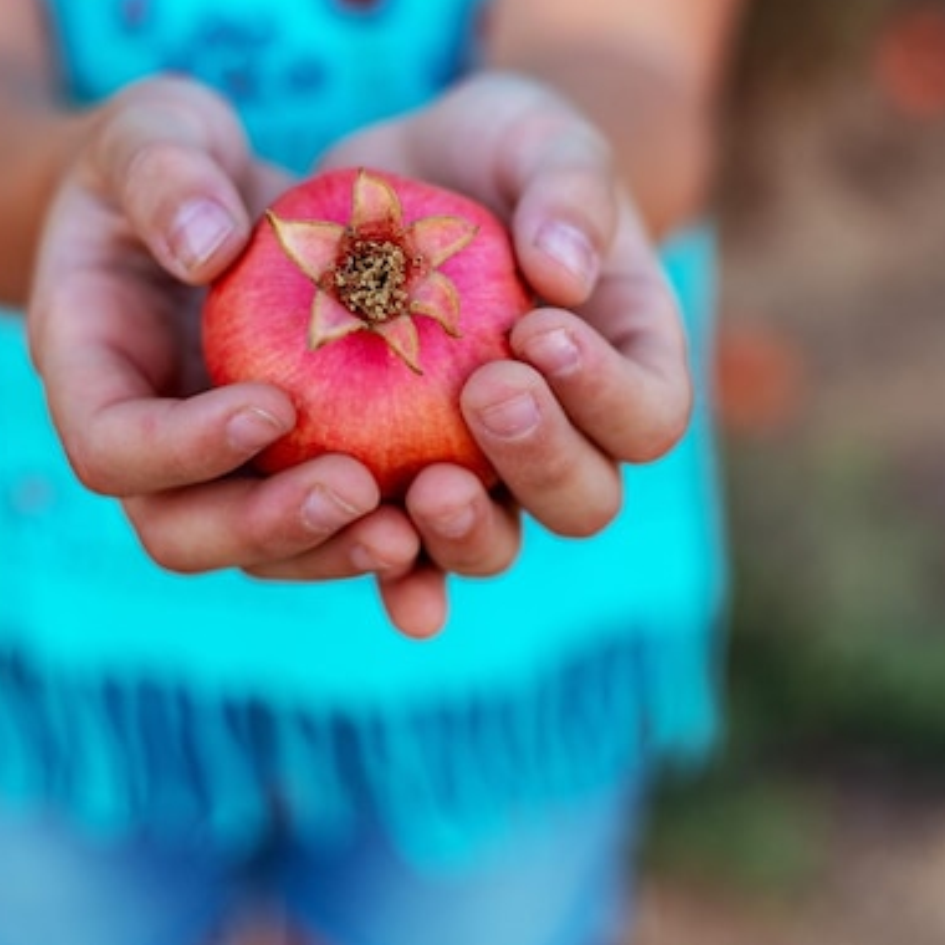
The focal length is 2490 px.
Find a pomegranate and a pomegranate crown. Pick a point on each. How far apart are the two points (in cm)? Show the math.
Pomegranate: at (369, 319), depth ≈ 49.3 cm
Pomegranate crown: at (376, 269), depth ≈ 49.4 cm
Gap in the image plane ≈ 1.0 cm
Depth gap = 49.4 − 49.3 = 0.1 cm
Distance = √(gap in the image plane² + depth gap²) = √(1.0² + 0.1²) = 1.0 cm
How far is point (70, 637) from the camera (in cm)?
63.8
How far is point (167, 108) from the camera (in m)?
0.509
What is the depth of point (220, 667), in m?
0.641
